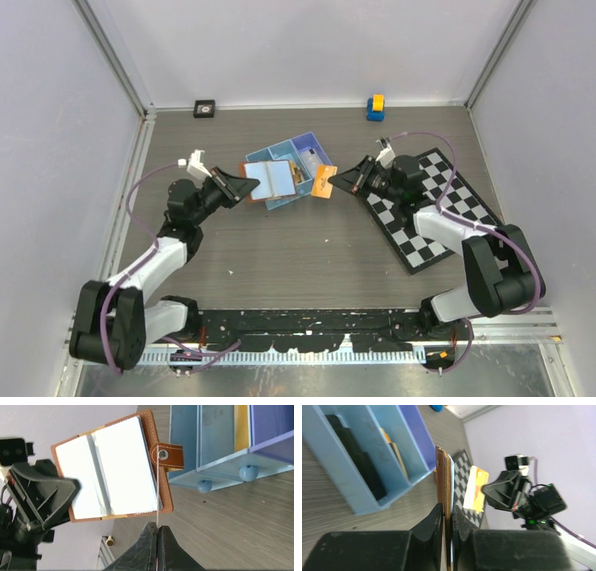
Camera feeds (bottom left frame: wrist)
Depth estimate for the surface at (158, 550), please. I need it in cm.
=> approx. 9.8 centimetres
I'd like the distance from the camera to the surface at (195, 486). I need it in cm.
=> approx. 34.1 centimetres
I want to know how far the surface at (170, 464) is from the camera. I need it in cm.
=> approx. 23.0 centimetres
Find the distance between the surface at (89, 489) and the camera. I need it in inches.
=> approx. 11.7 inches
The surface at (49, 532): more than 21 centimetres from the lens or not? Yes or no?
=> yes
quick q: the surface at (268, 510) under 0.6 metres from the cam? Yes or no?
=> yes
